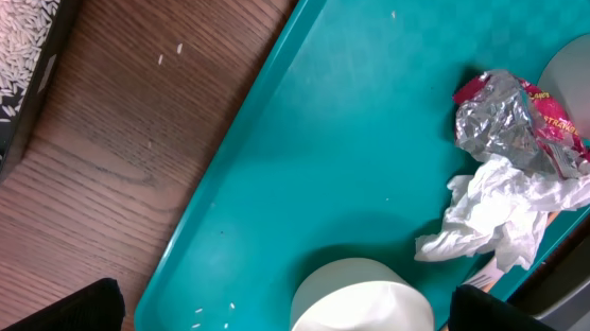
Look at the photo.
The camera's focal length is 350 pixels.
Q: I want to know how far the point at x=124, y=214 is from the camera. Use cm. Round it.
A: 25 cm or so.
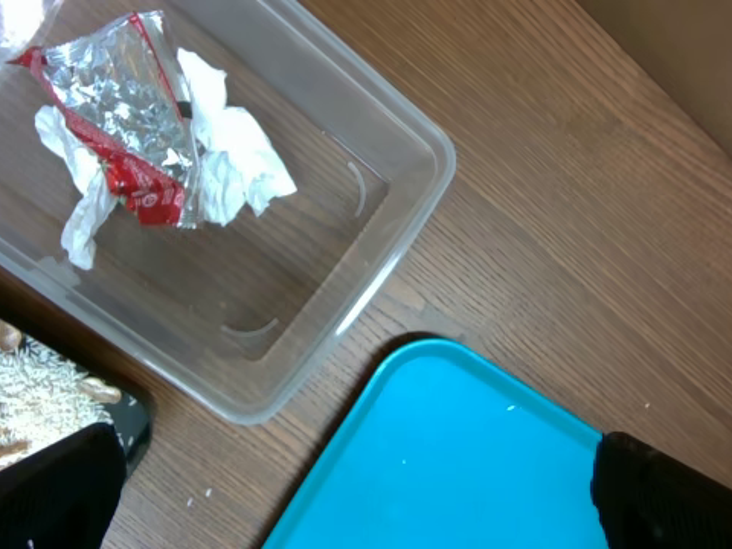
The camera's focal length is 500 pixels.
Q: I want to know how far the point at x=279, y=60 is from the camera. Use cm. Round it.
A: 31 cm or so.
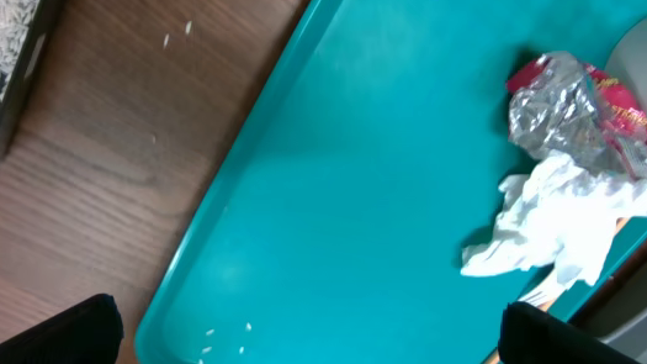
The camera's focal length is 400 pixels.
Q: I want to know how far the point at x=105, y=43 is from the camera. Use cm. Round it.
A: 21 cm or so.
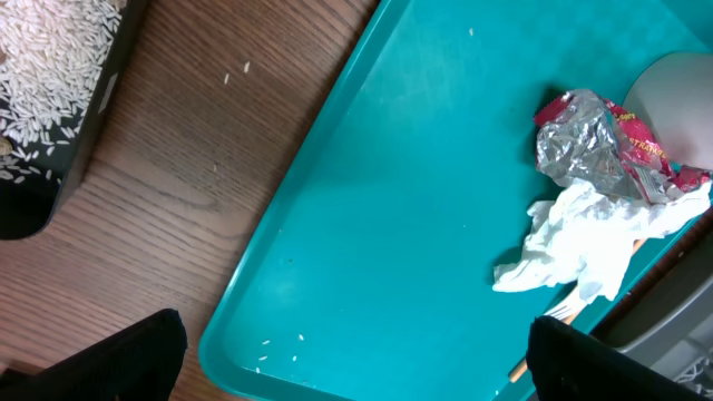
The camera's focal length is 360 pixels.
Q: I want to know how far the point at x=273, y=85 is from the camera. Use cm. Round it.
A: 22 cm or so.
